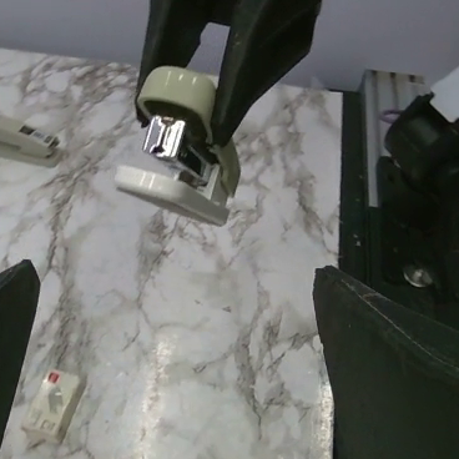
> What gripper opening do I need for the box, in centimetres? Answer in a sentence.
It measures about 3.5 cm.
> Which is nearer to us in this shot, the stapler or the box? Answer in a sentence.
The stapler is in front.
